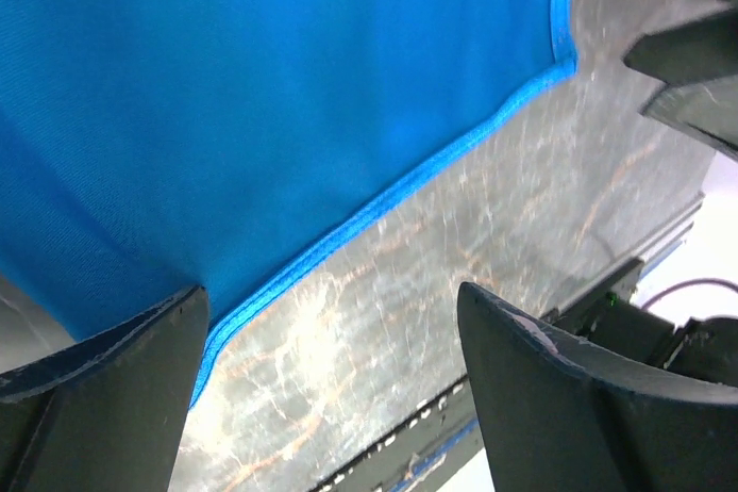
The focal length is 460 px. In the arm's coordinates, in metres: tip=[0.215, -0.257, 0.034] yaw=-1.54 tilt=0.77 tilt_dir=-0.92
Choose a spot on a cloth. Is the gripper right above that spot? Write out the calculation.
Cloth: pixel (156, 134)
Where the gripper would land: (287, 265)
Offset right in the image ≈ -0.038 m
Offset up in the image ≈ 0.054 m
Image right, in the arm's axes = (cos(yaw), sin(yaw)) = (cos(-1.54), sin(-1.54)) = (0.031, -1.000)
Image up, in the arm's axes = (-sin(yaw), cos(yaw)) = (1.000, 0.031)
Move = offset right · image right + offset up · image up = -0.038 · (0.031, -1.000) + 0.054 · (1.000, 0.031) = (0.053, 0.040) m
Goal = tip + move = (0.215, -0.257) + (0.053, 0.040) = (0.268, -0.217) m
Distance to move = √(0.053² + 0.040²) = 0.066 m
Lined up (within 0.02 m)? 0.066 ≥ 0.02, so no
